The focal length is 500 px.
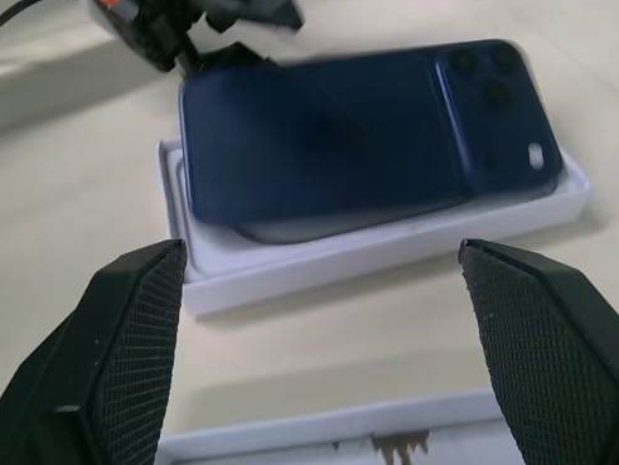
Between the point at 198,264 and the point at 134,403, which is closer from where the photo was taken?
the point at 134,403

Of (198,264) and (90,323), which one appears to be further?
(198,264)

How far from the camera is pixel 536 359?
7.7cm

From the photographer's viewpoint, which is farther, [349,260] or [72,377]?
[349,260]

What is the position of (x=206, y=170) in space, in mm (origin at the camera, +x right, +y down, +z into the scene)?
(-43, -26, 205)

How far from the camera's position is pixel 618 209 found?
0.23 meters

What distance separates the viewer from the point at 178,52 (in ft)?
0.75

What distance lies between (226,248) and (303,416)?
7.4cm

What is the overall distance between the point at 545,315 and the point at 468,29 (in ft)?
0.97

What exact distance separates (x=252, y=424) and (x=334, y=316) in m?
0.05

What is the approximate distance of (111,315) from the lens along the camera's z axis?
68 millimetres

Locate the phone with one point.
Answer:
(363, 135)

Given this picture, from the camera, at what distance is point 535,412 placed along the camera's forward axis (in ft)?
0.25

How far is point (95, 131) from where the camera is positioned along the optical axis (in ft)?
0.91

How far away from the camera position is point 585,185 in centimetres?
21.9

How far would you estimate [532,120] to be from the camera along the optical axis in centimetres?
21.5

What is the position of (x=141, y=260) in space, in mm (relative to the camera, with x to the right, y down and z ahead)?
(-29, 5, 84)
